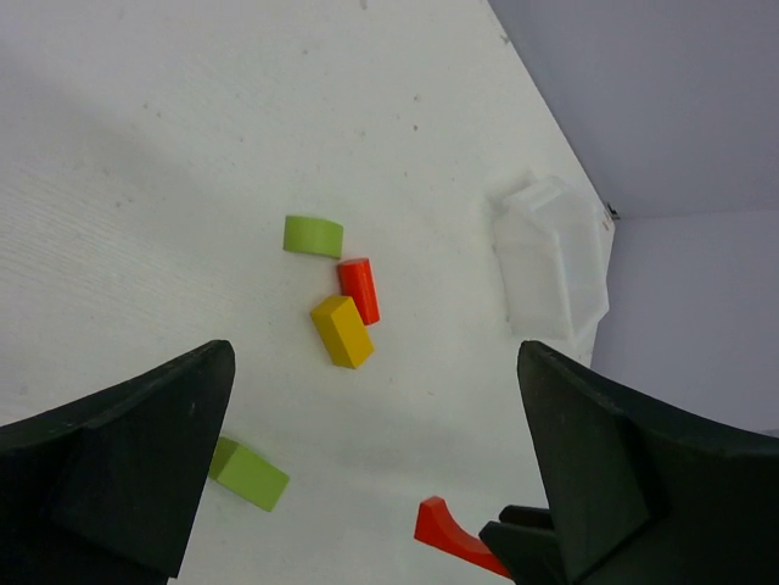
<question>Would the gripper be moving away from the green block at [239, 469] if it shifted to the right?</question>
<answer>Yes</answer>
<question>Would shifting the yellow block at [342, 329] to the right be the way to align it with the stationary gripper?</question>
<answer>Yes</answer>
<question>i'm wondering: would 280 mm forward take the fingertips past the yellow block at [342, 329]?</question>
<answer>Yes</answer>
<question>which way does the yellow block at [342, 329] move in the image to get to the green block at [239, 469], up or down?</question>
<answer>down</answer>
